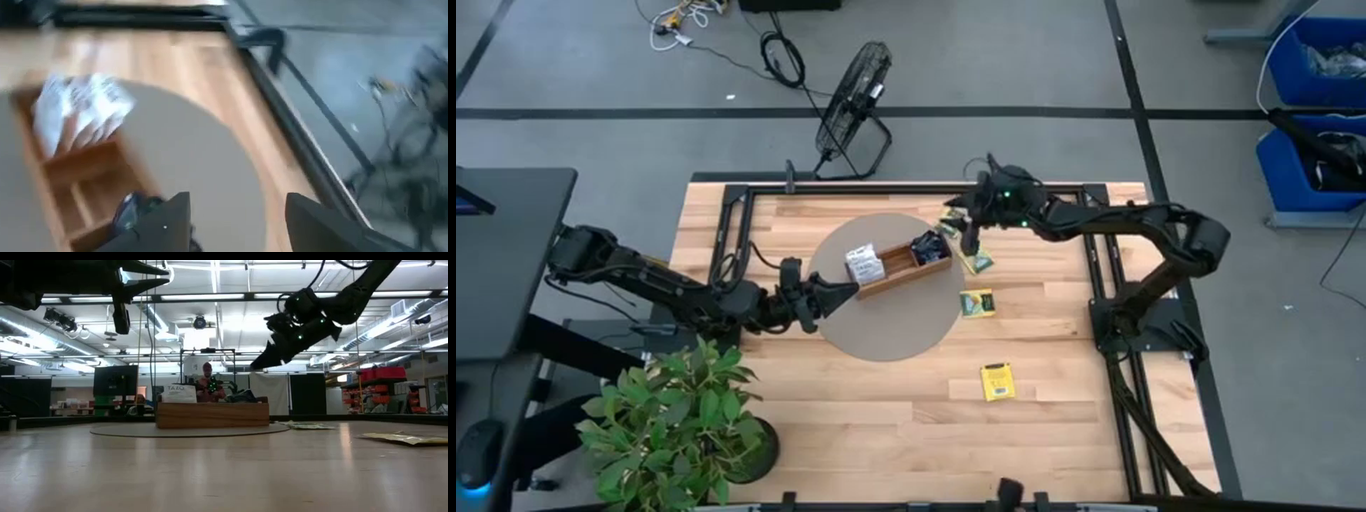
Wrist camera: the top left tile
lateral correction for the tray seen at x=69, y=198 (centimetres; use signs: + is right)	-14
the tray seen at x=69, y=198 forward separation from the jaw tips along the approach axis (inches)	5
